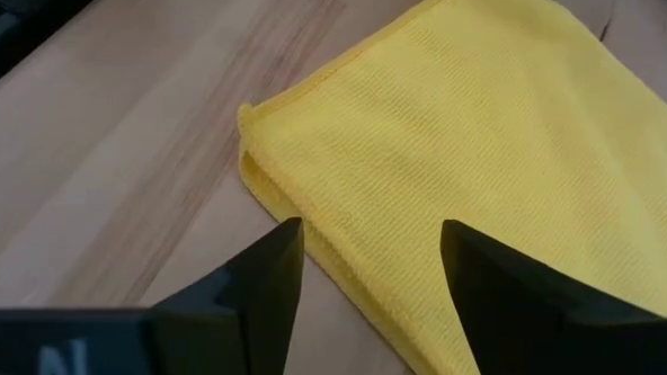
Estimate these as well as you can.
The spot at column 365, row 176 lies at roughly 6in from the camera.
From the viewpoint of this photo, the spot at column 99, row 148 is 5in away.
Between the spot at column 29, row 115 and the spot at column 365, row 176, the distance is 5in.
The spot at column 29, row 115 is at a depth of 5in.
